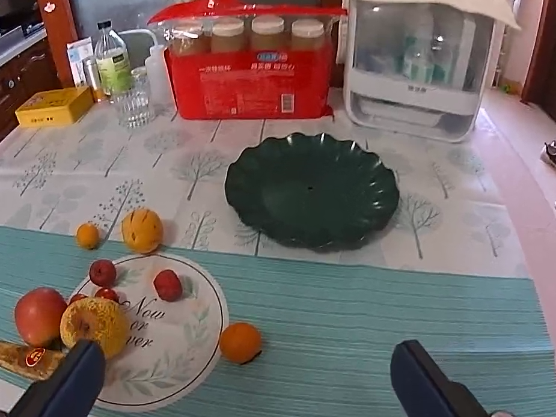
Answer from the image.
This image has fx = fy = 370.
How far is the dark green plate from me, looking through this camera, in cm? A rough figure will do. Answer in a sentence.
The z-distance from the camera to the dark green plate is 50 centimetres.
Figure out whether the printed white circle or the white appliance near <425, 35> is nearer the camera. Answer in a sentence.
The nearer to the camera, of the white appliance near <425, 35> and the printed white circle, is the printed white circle.
How much is the width of the orange near <241, 341>, in cm? A rough figure will do. Answer in a sentence.
The span of the orange near <241, 341> from edge to edge is 4 centimetres.
What depth does the camera see the orange near <241, 341> at, in cm? A rough figure will do. Answer in a sentence.
The z-distance from the camera to the orange near <241, 341> is 33 centimetres.
